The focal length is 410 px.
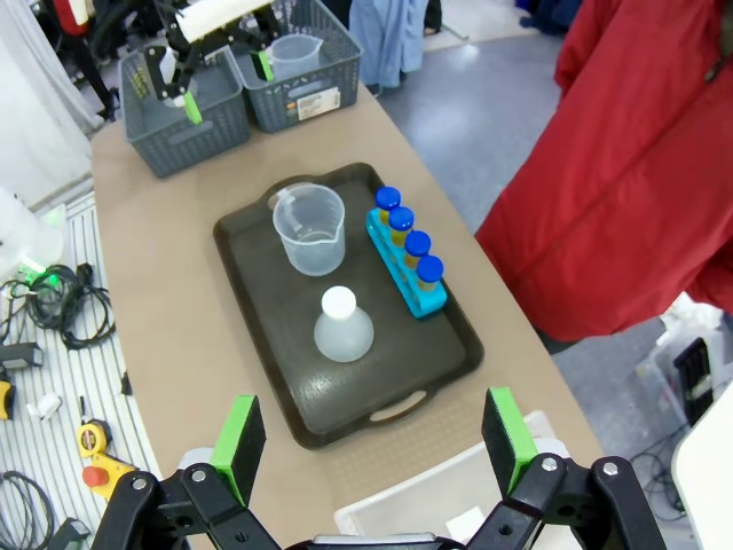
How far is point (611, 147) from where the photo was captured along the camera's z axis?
1.442ft

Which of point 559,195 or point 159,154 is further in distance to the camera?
point 159,154

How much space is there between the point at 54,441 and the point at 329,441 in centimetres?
61.7

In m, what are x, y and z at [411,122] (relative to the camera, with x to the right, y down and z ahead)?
(0.222, -0.802, 1.974)

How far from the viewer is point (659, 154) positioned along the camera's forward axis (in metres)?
0.382

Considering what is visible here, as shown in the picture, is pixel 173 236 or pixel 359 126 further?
pixel 359 126

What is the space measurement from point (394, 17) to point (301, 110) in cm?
118.2

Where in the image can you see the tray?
[344,406]

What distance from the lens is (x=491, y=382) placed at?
569mm

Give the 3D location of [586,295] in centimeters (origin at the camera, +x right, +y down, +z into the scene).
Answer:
(33.7, 2.0, 58.0)

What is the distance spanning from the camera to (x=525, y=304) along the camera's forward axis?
74.3cm

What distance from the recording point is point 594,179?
481 millimetres

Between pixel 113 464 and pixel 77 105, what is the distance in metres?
2.008

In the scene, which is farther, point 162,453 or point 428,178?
point 428,178

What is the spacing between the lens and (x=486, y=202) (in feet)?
5.868

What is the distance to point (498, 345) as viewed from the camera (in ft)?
1.936

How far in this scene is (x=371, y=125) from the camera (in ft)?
2.482

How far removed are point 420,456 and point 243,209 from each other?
46.6cm
